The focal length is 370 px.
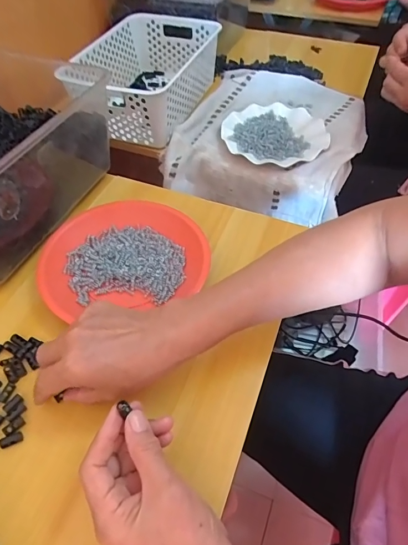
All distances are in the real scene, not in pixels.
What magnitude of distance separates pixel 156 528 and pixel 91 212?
0.363 meters

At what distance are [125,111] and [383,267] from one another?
0.501 m

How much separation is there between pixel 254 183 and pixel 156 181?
199 mm

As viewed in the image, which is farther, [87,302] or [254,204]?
[254,204]

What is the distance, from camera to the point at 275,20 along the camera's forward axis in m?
1.186

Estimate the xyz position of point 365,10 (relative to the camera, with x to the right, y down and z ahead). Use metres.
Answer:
(0.445, -0.721, 1.024)

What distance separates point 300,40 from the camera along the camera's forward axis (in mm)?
999

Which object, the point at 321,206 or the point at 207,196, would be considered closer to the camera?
the point at 321,206

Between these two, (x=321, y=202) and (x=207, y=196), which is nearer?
(x=321, y=202)

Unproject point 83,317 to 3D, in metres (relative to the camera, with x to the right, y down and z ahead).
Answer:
(-0.104, 0.039, 0.323)

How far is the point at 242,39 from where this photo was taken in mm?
1069

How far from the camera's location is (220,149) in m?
0.645

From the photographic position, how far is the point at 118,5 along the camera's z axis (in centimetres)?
84.1

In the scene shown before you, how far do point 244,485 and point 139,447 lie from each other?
2.021 ft

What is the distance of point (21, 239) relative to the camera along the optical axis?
436mm

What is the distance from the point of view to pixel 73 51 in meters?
0.900

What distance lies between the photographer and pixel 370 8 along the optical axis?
1023 mm

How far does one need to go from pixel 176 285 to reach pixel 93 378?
16.5 cm

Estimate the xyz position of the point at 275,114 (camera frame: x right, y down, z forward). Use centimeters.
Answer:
(13.5, -29.9, 70.4)

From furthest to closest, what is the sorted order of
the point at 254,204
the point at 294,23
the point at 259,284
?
the point at 294,23
the point at 254,204
the point at 259,284

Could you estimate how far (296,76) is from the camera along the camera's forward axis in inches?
30.52

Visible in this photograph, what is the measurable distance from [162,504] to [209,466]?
0.118 meters

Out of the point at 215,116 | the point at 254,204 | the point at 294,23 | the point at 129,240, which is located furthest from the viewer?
the point at 294,23
